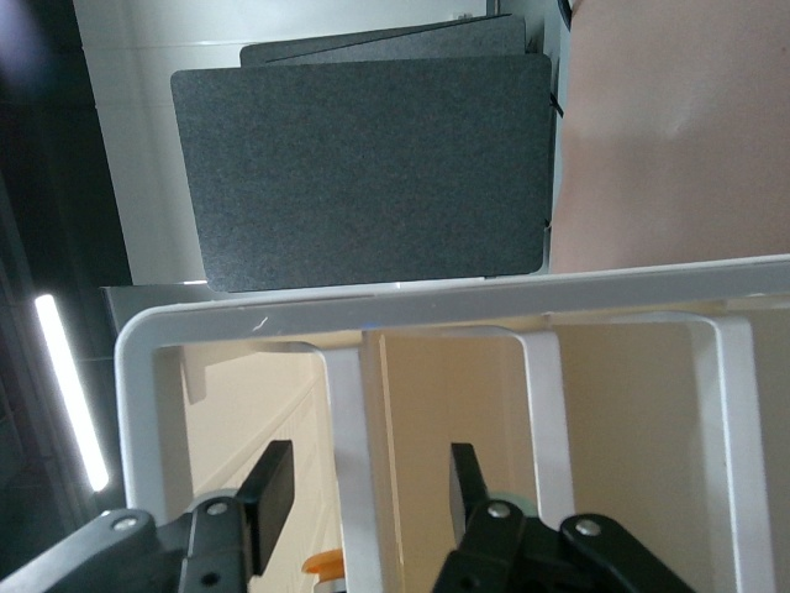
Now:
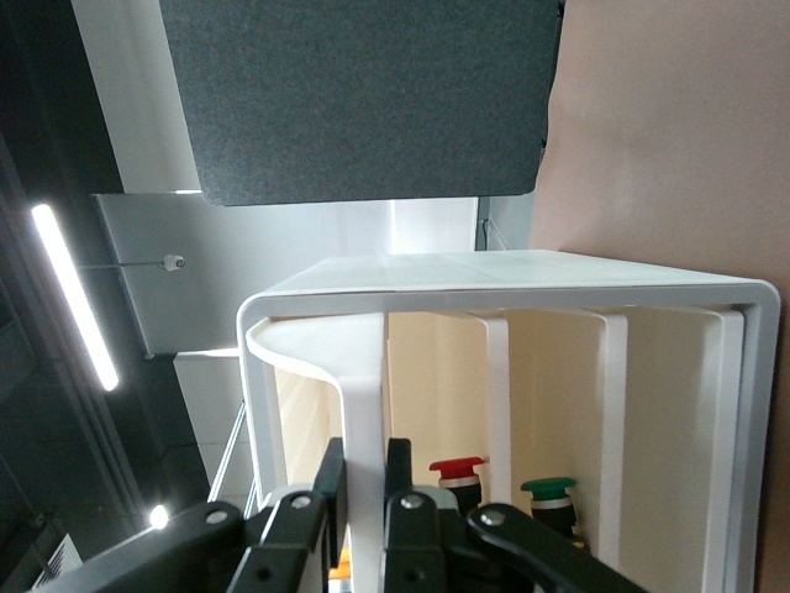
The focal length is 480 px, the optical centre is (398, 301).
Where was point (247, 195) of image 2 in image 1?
[251, 281]
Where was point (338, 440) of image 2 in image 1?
moved
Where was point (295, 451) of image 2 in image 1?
hidden
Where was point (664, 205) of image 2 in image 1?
[732, 198]
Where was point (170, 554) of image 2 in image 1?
on the gripper
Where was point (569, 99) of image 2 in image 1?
[583, 122]
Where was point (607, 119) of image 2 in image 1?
[635, 125]
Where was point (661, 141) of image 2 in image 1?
[714, 123]
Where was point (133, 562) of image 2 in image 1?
on the gripper
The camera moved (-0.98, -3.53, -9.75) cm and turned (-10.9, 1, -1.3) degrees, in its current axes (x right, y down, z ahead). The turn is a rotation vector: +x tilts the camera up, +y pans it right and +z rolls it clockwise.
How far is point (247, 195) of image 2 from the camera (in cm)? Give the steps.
Same point in image 1: (251, 281)
Lens distortion: small
Without the rotation = (251, 281) rotated by (10.9, -1, 1.3) degrees = (239, 184)
Parallax in y = 184 - 195 = -11 px
Pixels from centre = 184 - 301 = -117 px
Depth = (focal length × move down - pixels from centre × move ahead) / parallax = (480 × (-3.53) - (-117) × (-9.75)) / (-11) = (-1694.4 - 1140.75) / (-11) = -2835.15 / (-11) = 257.7 cm
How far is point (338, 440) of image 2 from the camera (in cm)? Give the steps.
Same point in image 1: it moved, so can't triangulate
Estimated depth ≈ 15.7 cm
